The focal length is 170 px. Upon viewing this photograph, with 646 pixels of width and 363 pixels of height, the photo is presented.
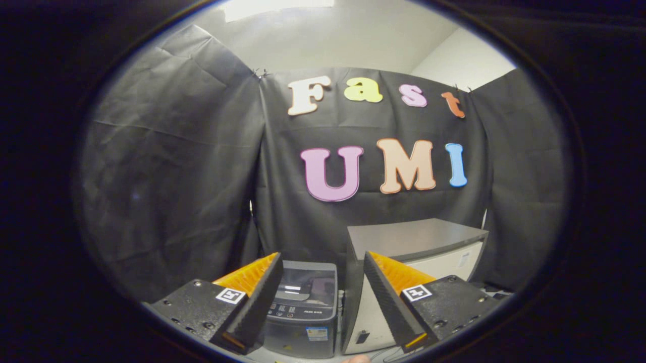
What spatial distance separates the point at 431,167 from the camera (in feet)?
2.410

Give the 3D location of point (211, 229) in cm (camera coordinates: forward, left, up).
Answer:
(46.2, 41.1, -16.6)

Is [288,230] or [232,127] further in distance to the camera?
[288,230]

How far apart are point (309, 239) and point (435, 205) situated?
2.262ft

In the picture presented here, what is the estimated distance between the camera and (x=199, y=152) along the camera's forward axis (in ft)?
1.488

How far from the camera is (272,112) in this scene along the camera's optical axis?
33.28 inches

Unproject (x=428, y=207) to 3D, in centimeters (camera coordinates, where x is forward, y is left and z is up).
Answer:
(73.5, -51.7, -11.7)

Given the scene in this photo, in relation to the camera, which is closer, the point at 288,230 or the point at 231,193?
the point at 231,193

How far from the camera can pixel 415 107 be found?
0.766 metres

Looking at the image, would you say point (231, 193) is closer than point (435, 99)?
Yes

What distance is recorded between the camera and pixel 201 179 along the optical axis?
459mm

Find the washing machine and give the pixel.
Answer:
(303,307)

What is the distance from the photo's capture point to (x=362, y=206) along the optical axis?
2.545ft

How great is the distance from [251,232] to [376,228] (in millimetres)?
585

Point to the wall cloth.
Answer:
(176, 176)

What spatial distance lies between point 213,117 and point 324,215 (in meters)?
0.736

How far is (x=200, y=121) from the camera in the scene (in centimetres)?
44.4

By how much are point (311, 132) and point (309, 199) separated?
15.50 inches

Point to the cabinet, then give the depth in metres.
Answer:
(404, 242), 0.347 metres

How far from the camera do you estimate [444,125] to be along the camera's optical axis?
74.5 centimetres
